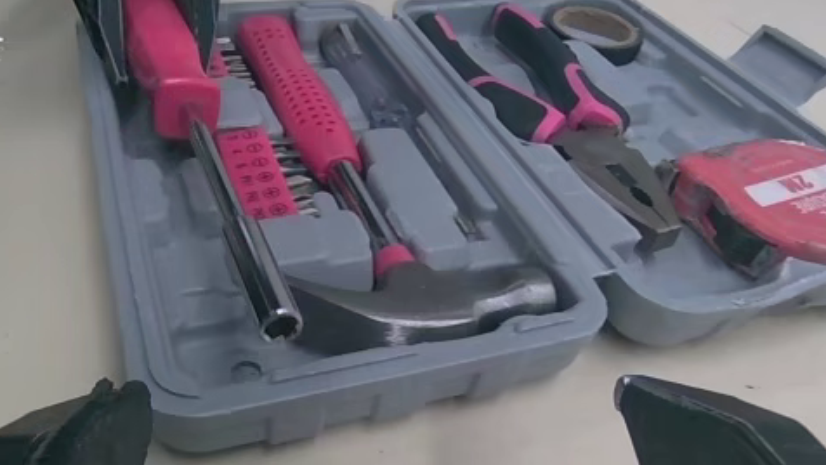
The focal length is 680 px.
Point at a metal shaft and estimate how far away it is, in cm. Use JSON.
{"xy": [269, 299], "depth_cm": 14.4}
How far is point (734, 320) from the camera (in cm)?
18.4
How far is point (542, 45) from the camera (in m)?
0.28
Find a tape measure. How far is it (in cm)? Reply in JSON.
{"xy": [767, 200], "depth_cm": 20.7}
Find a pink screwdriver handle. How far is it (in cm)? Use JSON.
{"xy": [162, 52], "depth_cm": 20.6}
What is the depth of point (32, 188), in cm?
21.8
